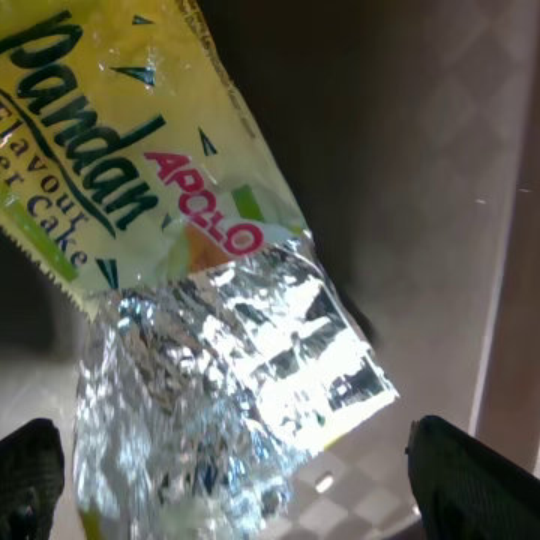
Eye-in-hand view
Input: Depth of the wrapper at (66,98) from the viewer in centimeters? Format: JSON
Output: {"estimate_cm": 8.5}
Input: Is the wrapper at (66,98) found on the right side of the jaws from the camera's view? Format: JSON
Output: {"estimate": false}
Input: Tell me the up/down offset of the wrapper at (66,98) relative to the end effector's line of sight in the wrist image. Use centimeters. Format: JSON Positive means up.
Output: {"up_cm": 6.2}
